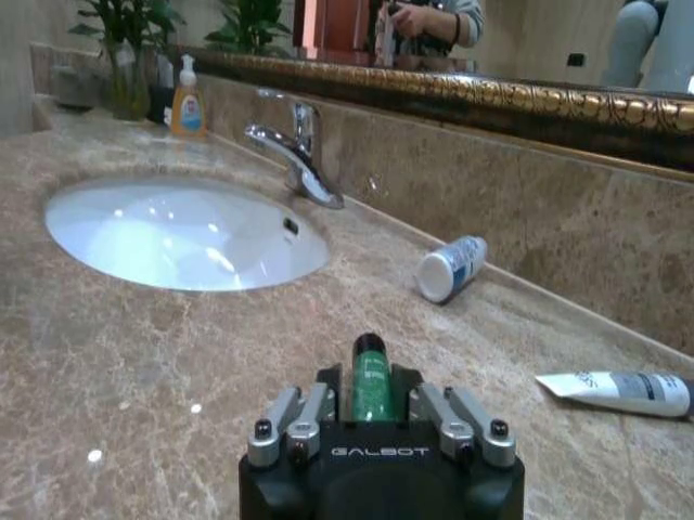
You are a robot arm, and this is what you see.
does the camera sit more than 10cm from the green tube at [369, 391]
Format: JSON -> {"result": true}
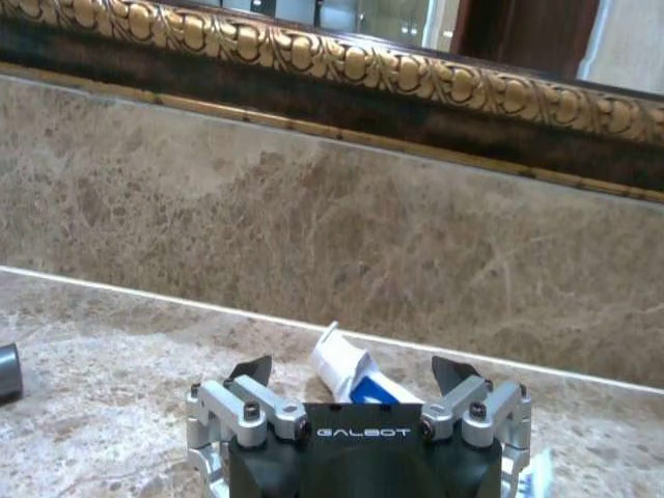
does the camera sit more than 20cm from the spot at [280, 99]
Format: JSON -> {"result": true}
